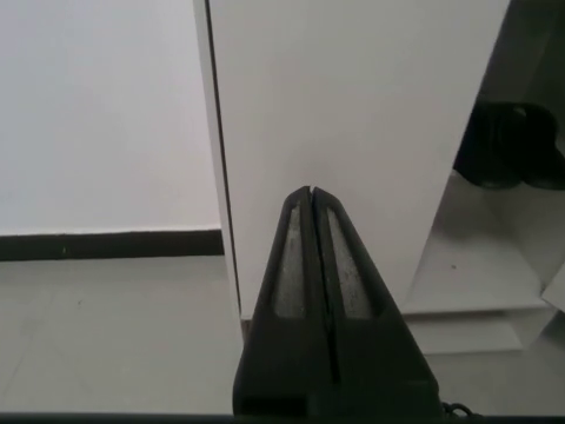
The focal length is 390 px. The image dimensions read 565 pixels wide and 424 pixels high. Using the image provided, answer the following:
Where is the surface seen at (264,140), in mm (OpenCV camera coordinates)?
(-18, -71, 387)

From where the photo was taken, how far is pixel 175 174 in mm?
765

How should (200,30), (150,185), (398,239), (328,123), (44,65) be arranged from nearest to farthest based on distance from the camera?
(200,30) → (328,123) → (398,239) → (44,65) → (150,185)

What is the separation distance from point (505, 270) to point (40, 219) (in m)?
0.922

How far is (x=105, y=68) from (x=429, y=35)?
0.515 m

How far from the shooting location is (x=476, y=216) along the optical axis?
790 mm

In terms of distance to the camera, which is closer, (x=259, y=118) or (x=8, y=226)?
(x=259, y=118)

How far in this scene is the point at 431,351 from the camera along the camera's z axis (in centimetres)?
69.9

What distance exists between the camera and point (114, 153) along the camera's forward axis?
2.395ft

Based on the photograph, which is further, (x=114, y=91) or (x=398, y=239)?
(x=114, y=91)

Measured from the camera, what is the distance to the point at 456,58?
35.1 cm

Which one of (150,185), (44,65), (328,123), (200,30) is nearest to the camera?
(200,30)

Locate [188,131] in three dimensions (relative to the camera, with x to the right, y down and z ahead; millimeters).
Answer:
(-171, -147, 708)

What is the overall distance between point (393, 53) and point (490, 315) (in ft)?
2.033

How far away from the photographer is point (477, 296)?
638 millimetres

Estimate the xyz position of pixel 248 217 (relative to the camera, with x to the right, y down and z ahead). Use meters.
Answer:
(-0.039, 0.006, 0.448)

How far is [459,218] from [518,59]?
0.303 m

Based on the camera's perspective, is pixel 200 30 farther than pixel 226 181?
No

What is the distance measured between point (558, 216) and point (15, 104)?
3.009 feet

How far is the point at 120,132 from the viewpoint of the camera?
2.308 ft

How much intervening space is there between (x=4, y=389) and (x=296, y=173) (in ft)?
2.151

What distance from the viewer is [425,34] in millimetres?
336

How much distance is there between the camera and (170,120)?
692 mm
